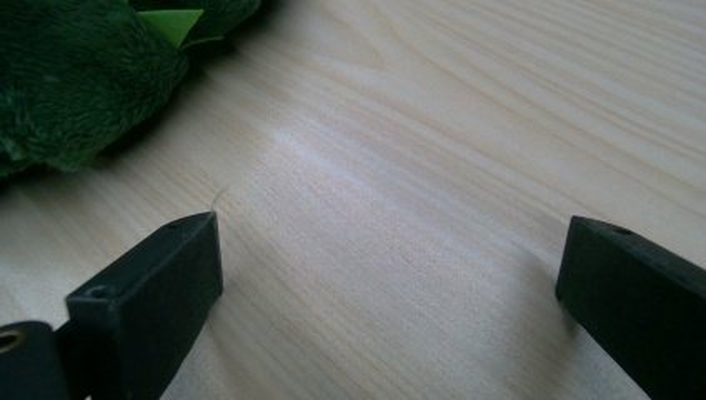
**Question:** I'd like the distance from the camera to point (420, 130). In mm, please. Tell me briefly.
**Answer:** Its depth is about 124 millimeters.

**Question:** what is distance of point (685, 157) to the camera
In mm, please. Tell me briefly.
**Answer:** That's 118 millimeters.

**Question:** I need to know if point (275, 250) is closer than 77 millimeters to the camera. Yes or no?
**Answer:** no

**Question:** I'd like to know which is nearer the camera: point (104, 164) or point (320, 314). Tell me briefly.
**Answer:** Point (320, 314), by the look of it.

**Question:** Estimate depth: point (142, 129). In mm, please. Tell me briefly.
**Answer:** 125 millimeters from the camera.

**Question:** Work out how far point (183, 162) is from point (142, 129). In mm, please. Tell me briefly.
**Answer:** About 23 millimeters, straight-line.

